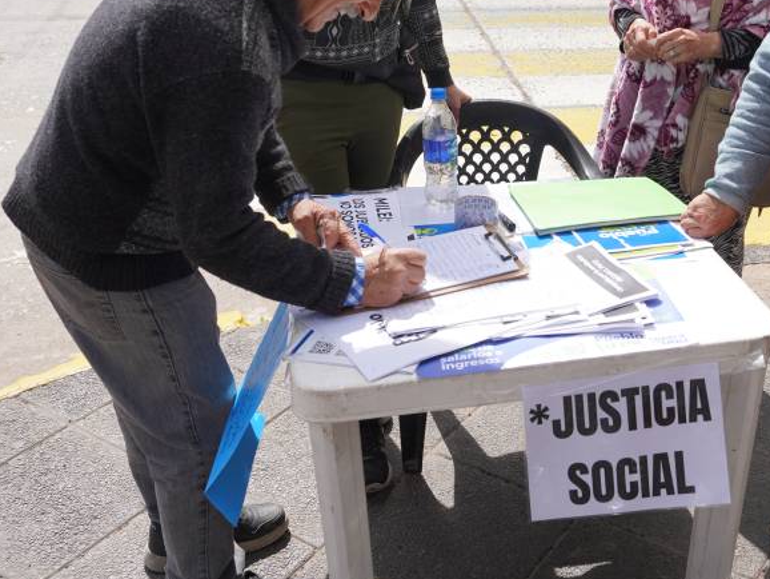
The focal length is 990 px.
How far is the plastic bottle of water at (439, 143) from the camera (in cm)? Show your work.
Edge pixels: (438, 88), (442, 212)
Actual size ≈ 35.9 cm
Size in pixels = sqrt((442 - 438)^2 + (212 - 88)^2) = 124 px
Depth = focal length * actual size / size in pixels = 990 * 35.9 / 124 = 286.6 cm
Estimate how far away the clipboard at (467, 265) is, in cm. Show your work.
Edge pixels: (416, 294), (528, 271)
Actual size ≈ 27.1 cm
Size in pixels = sqrt((528 - 416)^2 + (294 - 271)^2) = 114 px
Depth = focal length * actual size / size in pixels = 990 * 27.1 / 114 = 235.3 cm
